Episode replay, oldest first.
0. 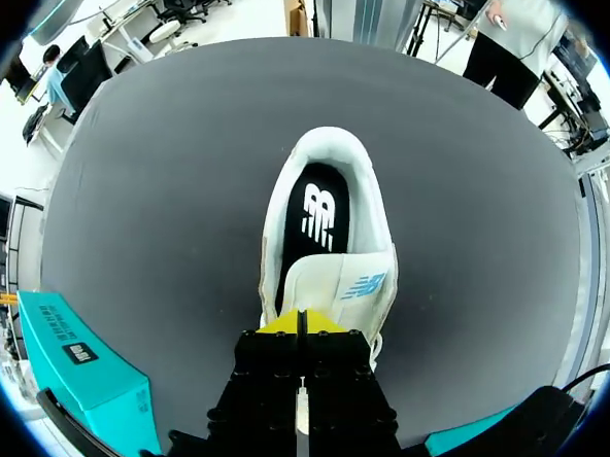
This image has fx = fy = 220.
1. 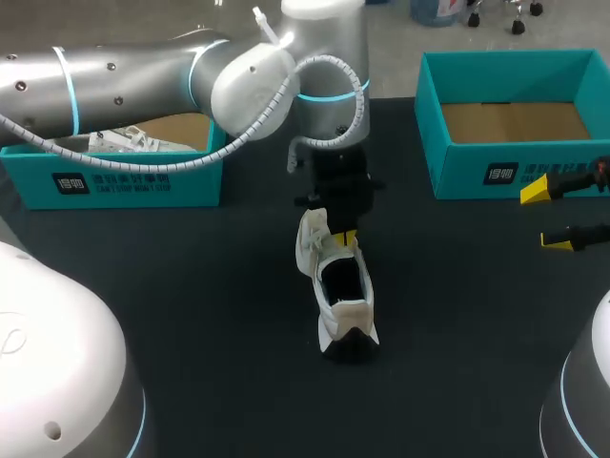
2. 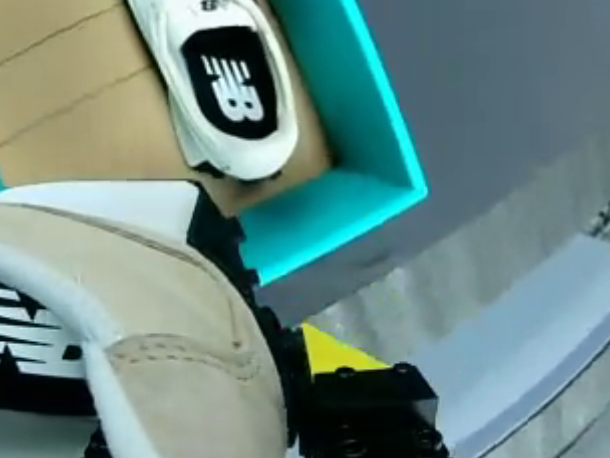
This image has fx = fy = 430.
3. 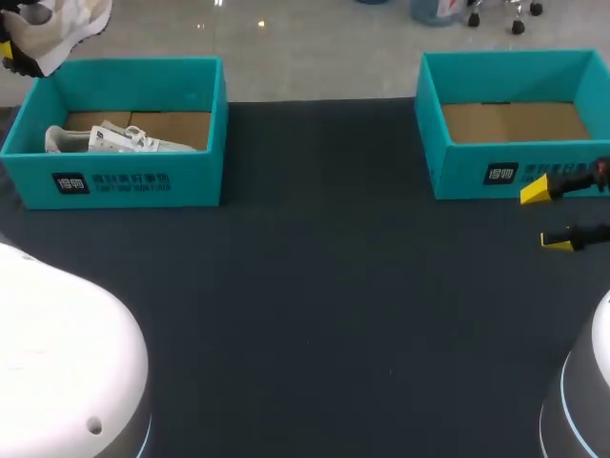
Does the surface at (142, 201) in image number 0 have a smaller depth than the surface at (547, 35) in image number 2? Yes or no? yes
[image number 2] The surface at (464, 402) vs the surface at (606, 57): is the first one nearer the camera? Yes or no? no
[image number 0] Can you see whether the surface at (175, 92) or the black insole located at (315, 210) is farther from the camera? surface at (175, 92)
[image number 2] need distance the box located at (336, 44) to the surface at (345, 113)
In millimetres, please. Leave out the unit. 60
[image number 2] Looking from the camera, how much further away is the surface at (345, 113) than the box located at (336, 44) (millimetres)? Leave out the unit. 50
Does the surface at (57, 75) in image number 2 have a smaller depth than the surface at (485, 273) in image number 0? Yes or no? no
